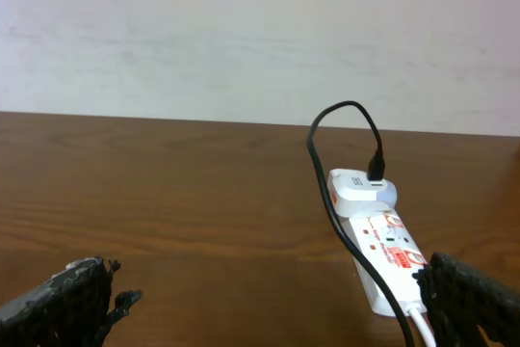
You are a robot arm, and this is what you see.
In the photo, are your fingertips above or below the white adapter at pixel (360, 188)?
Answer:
Below.
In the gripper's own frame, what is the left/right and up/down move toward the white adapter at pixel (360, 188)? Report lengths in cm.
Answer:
Right by 10.5cm, down by 8.3cm.
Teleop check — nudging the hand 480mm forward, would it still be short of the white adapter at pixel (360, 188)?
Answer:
No.
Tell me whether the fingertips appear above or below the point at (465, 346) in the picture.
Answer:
Above.
